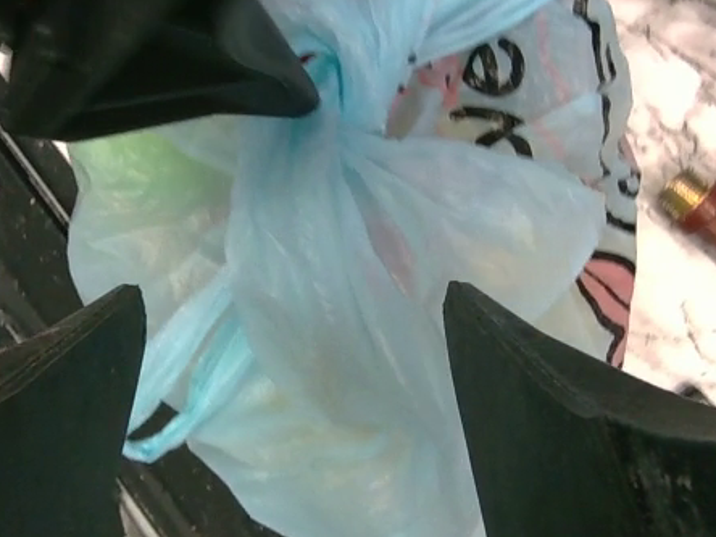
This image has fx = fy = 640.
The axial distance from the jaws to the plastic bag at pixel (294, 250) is 23 mm.
